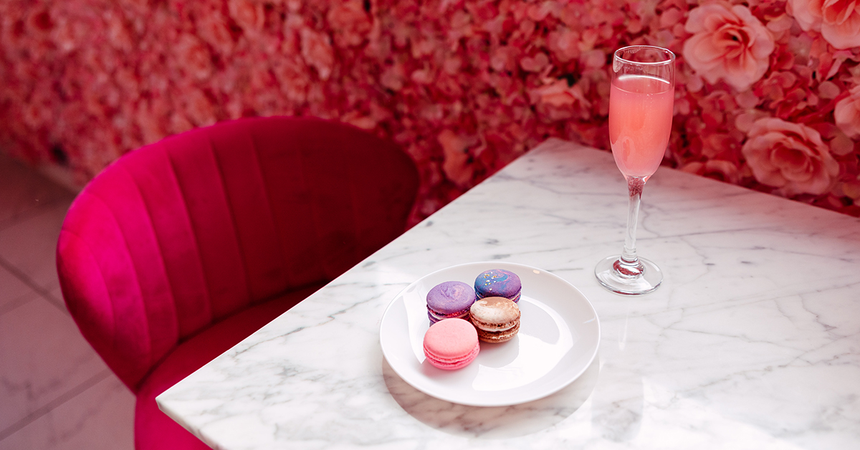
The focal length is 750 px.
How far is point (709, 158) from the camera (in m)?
0.918
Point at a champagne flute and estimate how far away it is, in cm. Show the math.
Position in the image: (637, 150)
Opposite edges: (627, 294), (646, 46)
Apparent span = √((646 - 627)² + (294 - 46)²) = 249 px
Physical span ≈ 22.4 cm
Distance = focal length × physical span / apparent span = 750 × 22.4 / 249 = 67.5 cm
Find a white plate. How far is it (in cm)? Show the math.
Position in the image: (504, 363)
Opposite edges: (383, 346), (599, 335)
Apparent span = √((599 - 383)² + (346 - 335)²) = 216 px
Physical span ≈ 18.2 cm
Distance = focal length × physical span / apparent span = 750 × 18.2 / 216 = 63.2 cm
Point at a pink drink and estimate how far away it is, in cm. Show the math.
Position in the image: (639, 122)
Opposite edges: (636, 175), (641, 76)
Apparent span = √((641 - 636)² + (175 - 76)²) = 99 px
Physical span ≈ 8.9 cm
Distance = focal length × physical span / apparent span = 750 × 8.9 / 99 = 67.4 cm
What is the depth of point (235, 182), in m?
0.935
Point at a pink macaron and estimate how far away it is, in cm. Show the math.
Position in the image: (451, 344)
Opposite edges: (424, 350), (477, 338)
Apparent span = √((477 - 424)² + (350 - 338)²) = 54 px
Physical span ≈ 4.4 cm
Distance = focal length × physical span / apparent span = 750 × 4.4 / 54 = 61.1 cm
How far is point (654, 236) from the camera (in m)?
0.785
